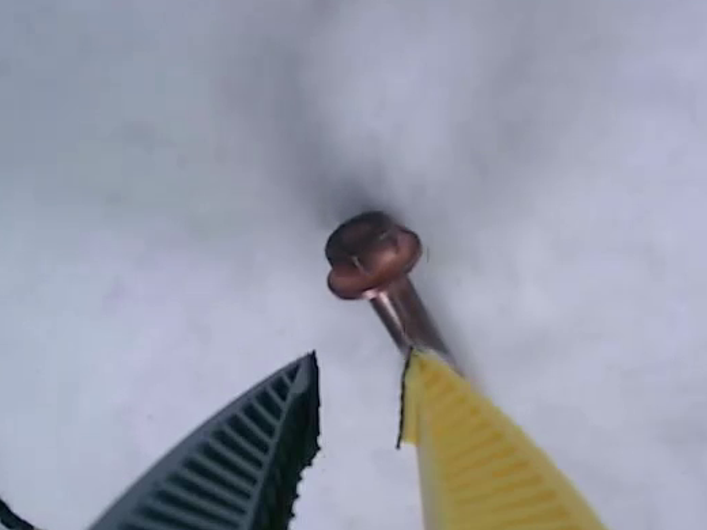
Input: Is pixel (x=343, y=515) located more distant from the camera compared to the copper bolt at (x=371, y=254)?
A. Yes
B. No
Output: A.
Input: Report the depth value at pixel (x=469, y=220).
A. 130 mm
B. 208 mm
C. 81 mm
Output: A.
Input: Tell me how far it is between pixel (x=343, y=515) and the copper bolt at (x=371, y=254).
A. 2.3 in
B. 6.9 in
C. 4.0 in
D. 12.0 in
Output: C.
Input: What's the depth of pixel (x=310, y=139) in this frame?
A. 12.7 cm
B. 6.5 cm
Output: A.
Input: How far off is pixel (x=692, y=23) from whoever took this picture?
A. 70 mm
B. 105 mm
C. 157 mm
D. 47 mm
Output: B.
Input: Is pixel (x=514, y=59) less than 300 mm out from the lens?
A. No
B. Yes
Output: B.
